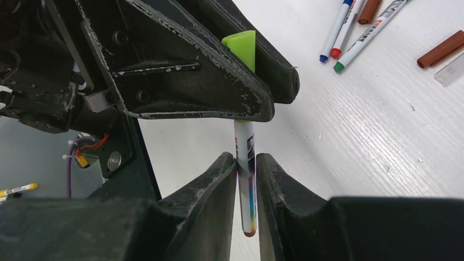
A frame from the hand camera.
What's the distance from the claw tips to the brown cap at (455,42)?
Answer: About 22.4 cm.
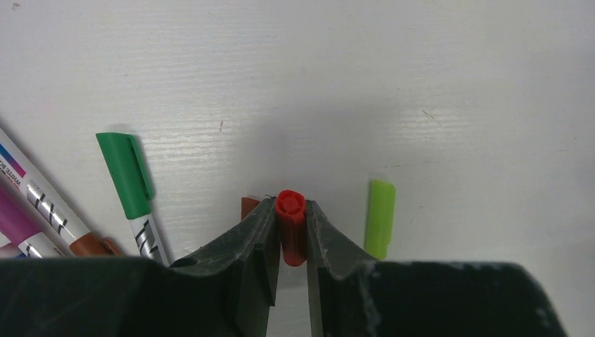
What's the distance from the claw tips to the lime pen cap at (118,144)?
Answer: About 8.4 cm.
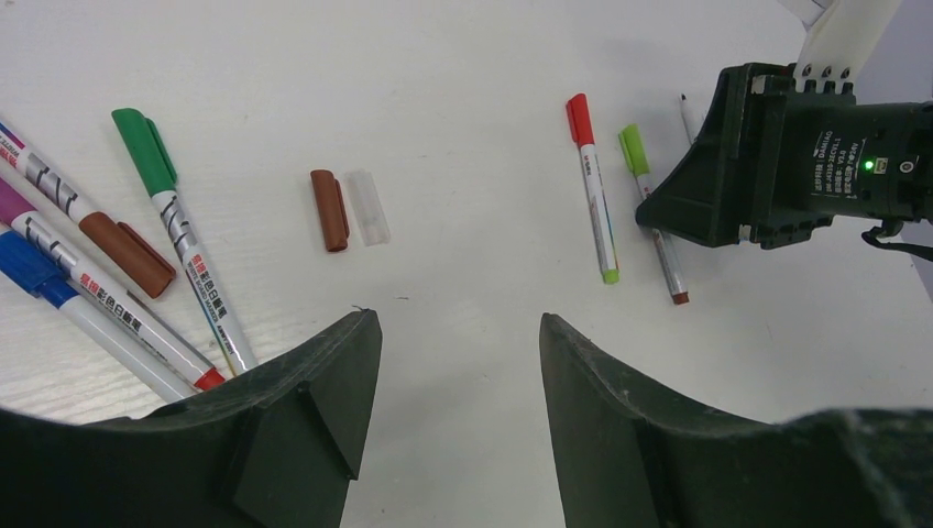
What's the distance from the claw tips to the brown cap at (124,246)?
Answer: About 14.9 cm.
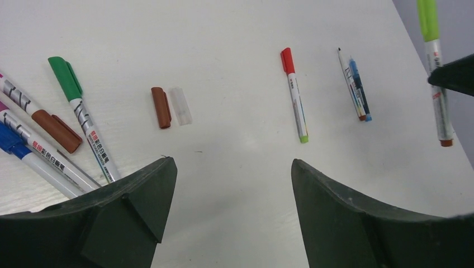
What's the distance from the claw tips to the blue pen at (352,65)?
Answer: About 36.8 cm.
